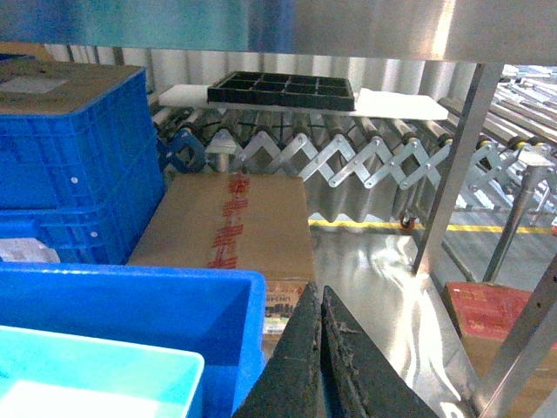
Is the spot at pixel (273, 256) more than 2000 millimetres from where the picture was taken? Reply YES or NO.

NO.

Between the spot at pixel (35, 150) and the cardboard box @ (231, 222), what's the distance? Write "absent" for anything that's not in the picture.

415 millimetres.

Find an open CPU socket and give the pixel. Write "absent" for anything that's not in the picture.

absent

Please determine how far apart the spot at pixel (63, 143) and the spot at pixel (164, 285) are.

295 millimetres.

